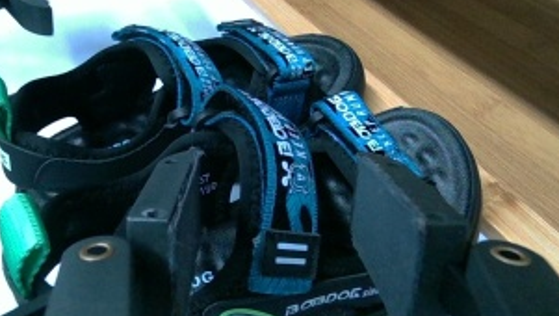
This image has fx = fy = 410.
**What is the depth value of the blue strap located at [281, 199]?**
11.8 cm.

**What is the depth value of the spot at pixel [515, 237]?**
18.1 cm.

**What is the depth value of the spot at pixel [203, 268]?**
10.2 cm.

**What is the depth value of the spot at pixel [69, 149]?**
14.8 cm.

